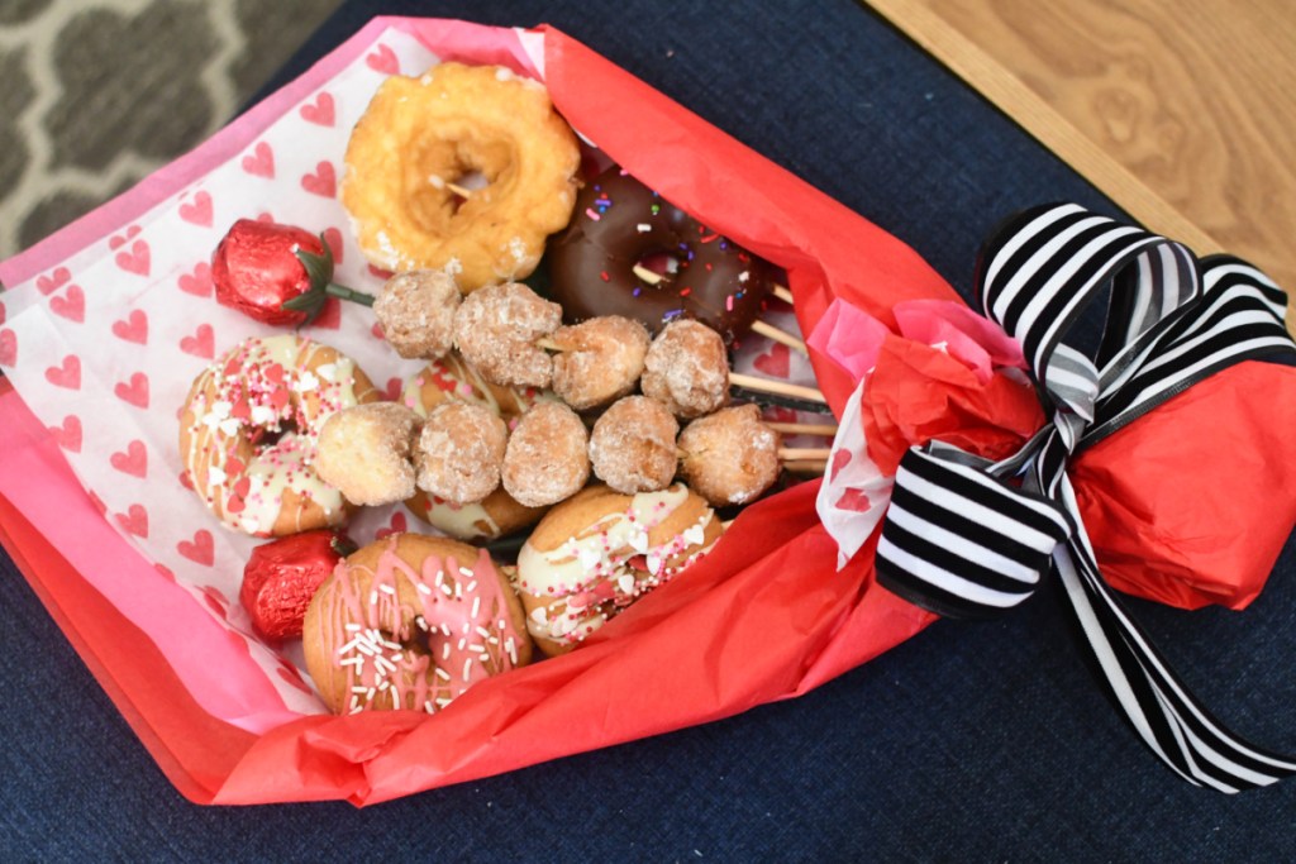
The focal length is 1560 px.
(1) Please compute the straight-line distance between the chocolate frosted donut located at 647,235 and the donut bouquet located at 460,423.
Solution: ~9.3 cm
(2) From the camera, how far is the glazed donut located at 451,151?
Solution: ~56.1 cm
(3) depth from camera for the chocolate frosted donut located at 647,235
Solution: ~54.0 cm
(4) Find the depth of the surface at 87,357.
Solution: ~55.5 cm
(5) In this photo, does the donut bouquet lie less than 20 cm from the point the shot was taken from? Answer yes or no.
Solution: no
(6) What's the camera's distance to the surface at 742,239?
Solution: ~52.4 cm
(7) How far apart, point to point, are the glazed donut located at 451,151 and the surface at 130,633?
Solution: ~20.1 cm
